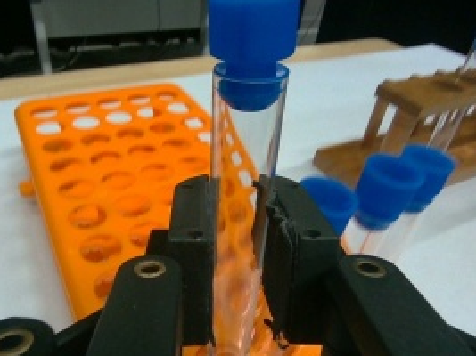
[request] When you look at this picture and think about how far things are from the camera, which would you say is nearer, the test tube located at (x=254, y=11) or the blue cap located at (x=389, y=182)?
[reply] That's the test tube.
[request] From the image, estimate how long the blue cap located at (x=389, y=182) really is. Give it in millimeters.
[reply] 22 millimeters or so.
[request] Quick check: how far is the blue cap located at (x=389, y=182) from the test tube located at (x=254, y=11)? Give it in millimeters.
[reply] They're about 69 millimeters apart.
